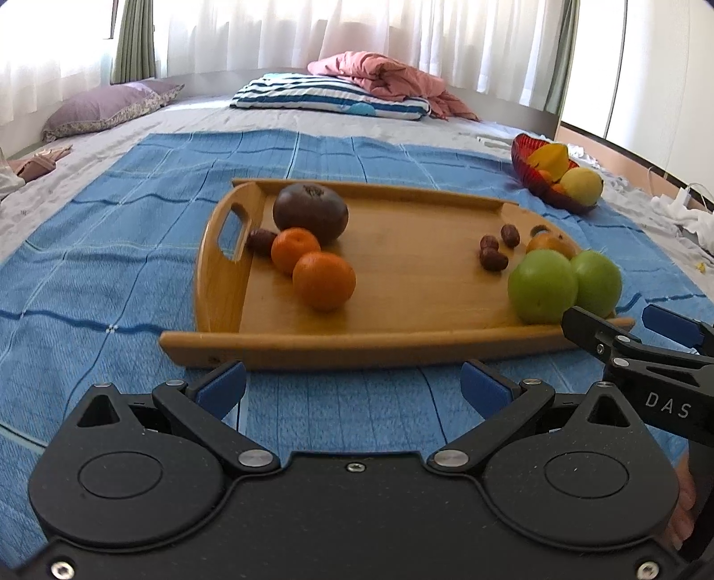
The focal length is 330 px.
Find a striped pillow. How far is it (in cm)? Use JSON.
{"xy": [330, 98], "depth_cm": 102.3}
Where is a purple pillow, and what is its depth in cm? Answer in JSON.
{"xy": [103, 107], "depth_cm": 80.4}
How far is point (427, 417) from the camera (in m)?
0.17
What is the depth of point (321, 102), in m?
1.03
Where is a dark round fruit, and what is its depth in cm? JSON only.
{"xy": [310, 213], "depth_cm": 27.1}
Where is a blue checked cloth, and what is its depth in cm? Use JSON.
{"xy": [112, 268], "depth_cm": 24.2}
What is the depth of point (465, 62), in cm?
143.7
